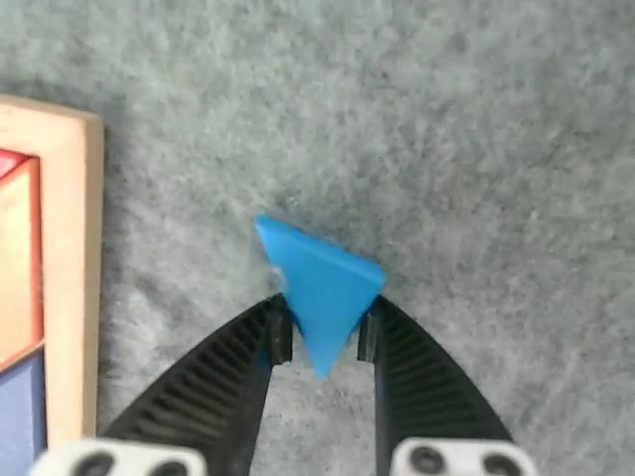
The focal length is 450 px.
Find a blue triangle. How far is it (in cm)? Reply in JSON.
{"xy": [319, 283], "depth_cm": 10.9}
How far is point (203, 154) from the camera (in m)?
0.106
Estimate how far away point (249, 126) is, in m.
0.103
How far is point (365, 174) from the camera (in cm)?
10.8
